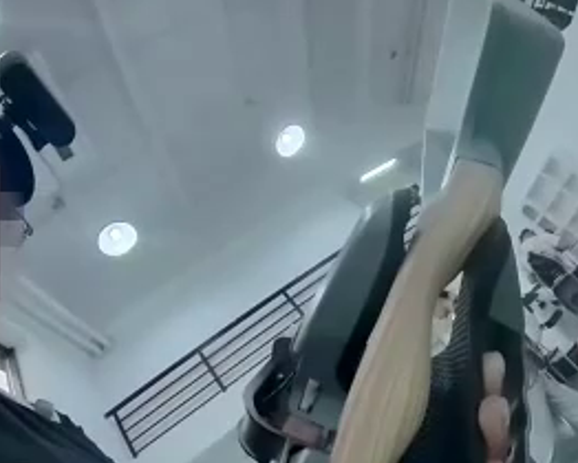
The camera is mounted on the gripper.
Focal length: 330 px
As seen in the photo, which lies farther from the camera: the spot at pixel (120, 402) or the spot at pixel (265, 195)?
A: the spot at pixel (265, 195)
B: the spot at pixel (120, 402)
A
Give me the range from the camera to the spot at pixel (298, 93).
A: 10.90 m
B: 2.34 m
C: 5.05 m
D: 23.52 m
C
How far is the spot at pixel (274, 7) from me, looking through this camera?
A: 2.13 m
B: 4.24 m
B
